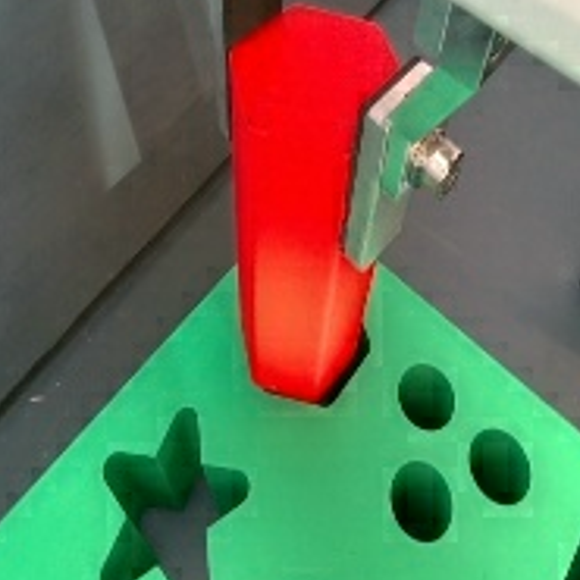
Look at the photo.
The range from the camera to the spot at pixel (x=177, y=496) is 21.7 cm.
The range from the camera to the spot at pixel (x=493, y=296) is 27.8 cm.
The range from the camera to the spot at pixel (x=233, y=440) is 19.1 cm.
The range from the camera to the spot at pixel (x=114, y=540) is 17.5 cm.
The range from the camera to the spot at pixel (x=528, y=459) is 18.5 cm.
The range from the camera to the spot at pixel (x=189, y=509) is 22.7 cm.
